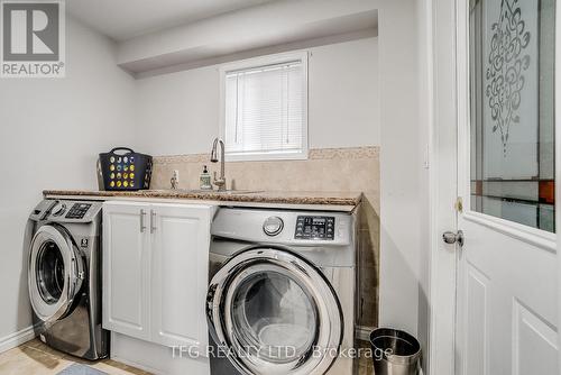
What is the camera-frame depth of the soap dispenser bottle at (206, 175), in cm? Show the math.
Edge pixels: (204, 164), (205, 189)
Actual size parallel to the image plane ≈ 21.0 cm
Size in pixels = sqrt((205 - 204)^2 + (189 - 164)^2) = 25 px
Focal length ≈ 280 px
Depth = focal length * actual size / size in pixels = 280 * 21.0 / 25 = 235.2 cm
